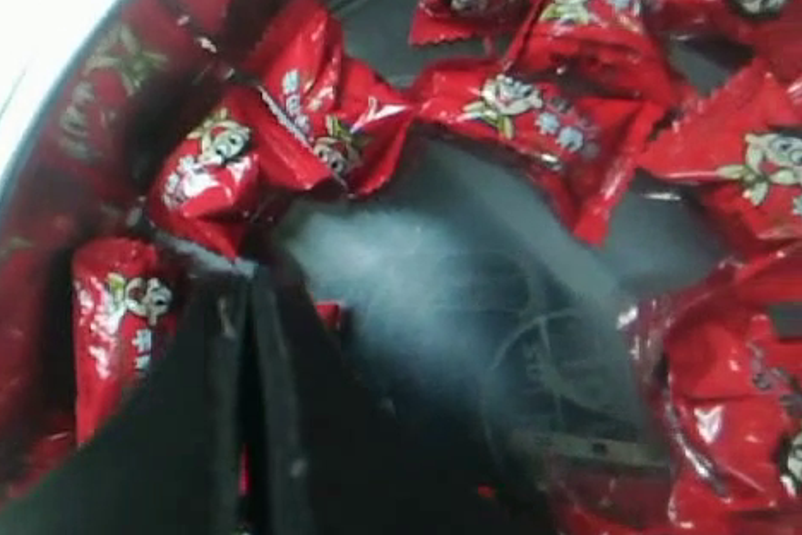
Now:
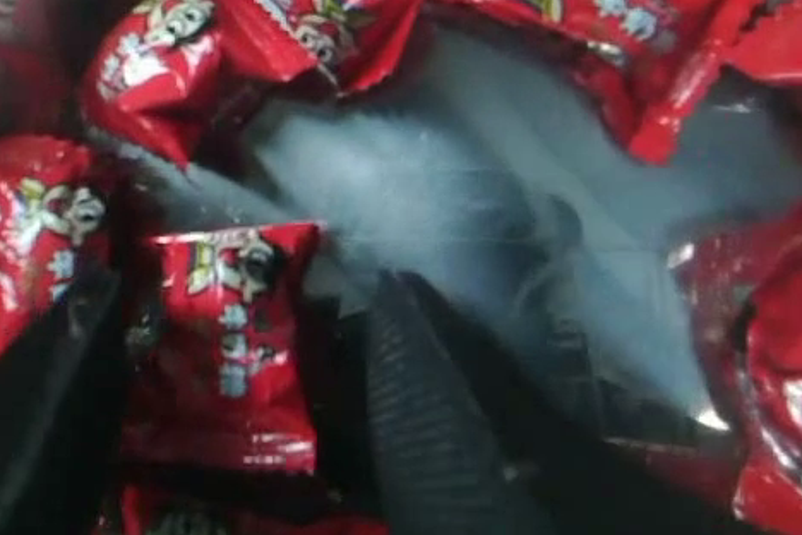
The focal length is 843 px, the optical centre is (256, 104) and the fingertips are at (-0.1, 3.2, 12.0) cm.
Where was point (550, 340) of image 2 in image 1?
[524, 386]
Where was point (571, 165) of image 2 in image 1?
[532, 247]
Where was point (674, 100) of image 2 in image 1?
[603, 194]
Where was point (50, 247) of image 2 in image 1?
[133, 327]
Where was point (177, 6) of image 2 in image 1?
[222, 132]
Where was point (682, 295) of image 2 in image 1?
[628, 348]
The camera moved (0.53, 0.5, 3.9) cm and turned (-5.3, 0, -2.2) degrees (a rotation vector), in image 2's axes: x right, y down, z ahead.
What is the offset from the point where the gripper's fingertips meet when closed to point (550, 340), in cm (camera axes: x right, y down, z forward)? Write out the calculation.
Same point in image 1: (524, 386)
Lens distortion: small
Corrected for the turn = (524, 386) rotated by (5.3, 0, 2.2) degrees = (508, 311)
Disparity in x = 508 - 550 = -42 px
Pixels from centre = 508 - 256 = 252 px
Depth = (focal length * move right - pixels from centre * move ahead) / disparity = (843 * 0.53 - 252 * 3.9) / (-42) = (446.79 - 982.8) / (-42) = -536.01 / (-42) = 12.8 cm
Right of the camera = (x - centre x) * depth / focal length = (550 - 256) * 12.8 / 843 = 4.5 cm
Down from the camera = (y - centre y) * depth / focal length = (340 - 104) * 12.8 / 843 = 3.6 cm
From the fingertips = (right, down, depth) - fingertips = (4.5, 3.6, 12.8) - (-0.1, 3.2, 12.0) = (4.6, 0.4, 0.8) cm
Is that point where the fingertips would close? maybe
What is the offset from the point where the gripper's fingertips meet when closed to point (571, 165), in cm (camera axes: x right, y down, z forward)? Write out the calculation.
Same point in image 1: (532, 247)
Lens distortion: small
Corrected for the turn = (532, 247) rotated by (5.3, 0, 2.2) degrees = (525, 178)
Disparity in x = 525 - 571 = -46 px
Pixels from centre = 525 - 256 = 269 px
Depth = (focal length * move right - pixels from centre * move ahead) / disparity = (843 * 0.53 - 269 * 3.9) / (-46) = (446.79 - 1049.1) / (-46) = -602.31 / (-46) = 13.1 cm
Right of the camera = (x - centre x) * depth / focal length = (571 - 256) * 13.1 / 843 = 4.9 cm
Down from the camera = (y - centre y) * depth / focal length = (165 - 104) * 13.1 / 843 = 0.9 cm
From the fingertips = (right, down, depth) - fingertips = (4.9, 0.9, 13.1) - (-0.1, 3.2, 12.0) = (5.0, -2.3, 1.1) cm
Is that point where the fingertips would close? no
